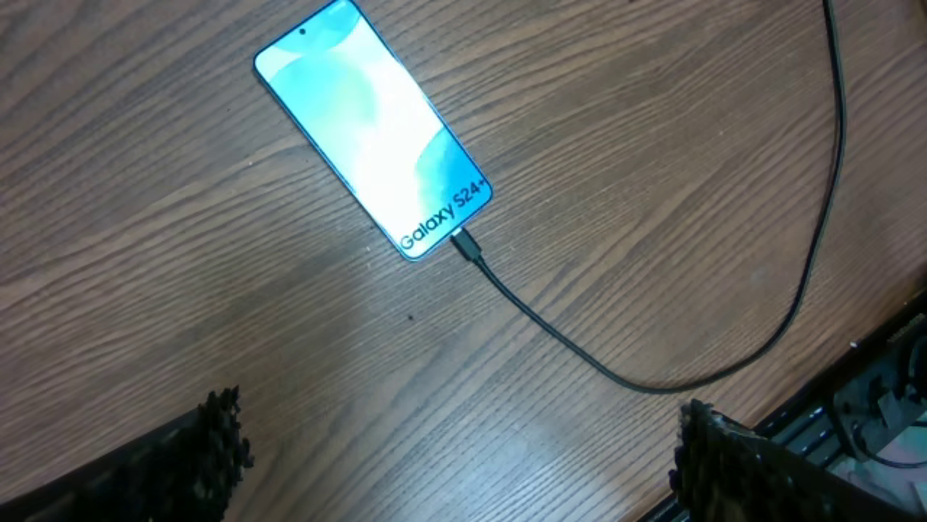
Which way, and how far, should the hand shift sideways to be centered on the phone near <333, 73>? 8.1 centimetres to the left
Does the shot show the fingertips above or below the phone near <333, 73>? Below
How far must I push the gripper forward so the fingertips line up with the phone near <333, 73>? Around 24.0 centimetres
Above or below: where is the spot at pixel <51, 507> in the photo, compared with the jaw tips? Below
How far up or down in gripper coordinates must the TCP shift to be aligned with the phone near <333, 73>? 4.9 centimetres up
